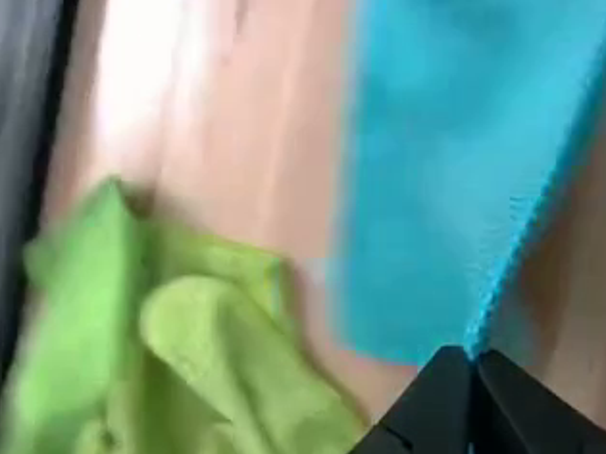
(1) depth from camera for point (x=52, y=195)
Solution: 18.1 in
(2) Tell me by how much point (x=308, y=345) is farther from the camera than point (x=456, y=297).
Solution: 2.0 in
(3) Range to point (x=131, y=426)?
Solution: 13.7 in
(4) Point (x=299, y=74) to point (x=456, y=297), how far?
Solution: 6.2 in
